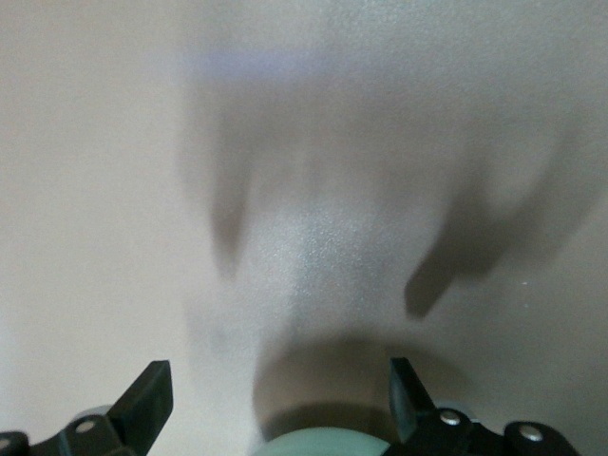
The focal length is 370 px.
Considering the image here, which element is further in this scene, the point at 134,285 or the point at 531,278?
the point at 134,285

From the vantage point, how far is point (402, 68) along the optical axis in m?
0.123

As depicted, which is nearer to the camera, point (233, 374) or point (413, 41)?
point (413, 41)

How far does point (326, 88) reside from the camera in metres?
0.131

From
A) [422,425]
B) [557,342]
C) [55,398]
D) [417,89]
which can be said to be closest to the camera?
[422,425]

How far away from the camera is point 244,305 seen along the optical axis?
0.181 metres

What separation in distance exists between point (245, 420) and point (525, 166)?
0.197 m

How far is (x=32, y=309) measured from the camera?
0.713 feet

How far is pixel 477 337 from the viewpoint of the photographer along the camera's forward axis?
0.160 metres

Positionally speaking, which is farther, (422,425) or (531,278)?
(531,278)

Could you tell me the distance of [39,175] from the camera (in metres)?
0.175

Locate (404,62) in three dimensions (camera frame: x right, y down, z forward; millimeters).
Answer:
(33, -56, 122)

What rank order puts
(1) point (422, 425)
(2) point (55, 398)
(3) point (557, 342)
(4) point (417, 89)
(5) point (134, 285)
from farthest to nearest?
1. (2) point (55, 398)
2. (5) point (134, 285)
3. (3) point (557, 342)
4. (4) point (417, 89)
5. (1) point (422, 425)

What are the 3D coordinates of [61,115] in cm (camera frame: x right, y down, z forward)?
(-10.7, -5.0, 15.9)

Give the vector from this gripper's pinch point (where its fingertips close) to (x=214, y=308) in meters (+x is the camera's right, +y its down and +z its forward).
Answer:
(-0.036, -0.020, 0.022)

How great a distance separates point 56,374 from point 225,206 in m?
0.183

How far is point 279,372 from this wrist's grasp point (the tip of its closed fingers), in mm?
36

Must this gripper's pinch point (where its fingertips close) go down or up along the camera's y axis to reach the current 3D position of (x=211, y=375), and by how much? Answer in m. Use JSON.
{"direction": "down", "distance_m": 0.023}

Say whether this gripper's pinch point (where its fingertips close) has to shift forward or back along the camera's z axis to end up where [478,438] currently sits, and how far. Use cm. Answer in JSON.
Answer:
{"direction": "back", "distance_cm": 6.4}

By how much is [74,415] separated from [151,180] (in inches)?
7.75

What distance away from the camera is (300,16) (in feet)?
0.402

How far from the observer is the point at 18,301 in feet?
0.713

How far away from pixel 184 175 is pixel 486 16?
0.408 feet

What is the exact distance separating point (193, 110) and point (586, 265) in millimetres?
162

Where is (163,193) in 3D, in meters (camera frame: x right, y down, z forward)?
(-0.064, -0.016, 0.164)

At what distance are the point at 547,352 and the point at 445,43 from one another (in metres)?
0.133

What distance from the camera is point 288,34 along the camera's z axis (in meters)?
0.126
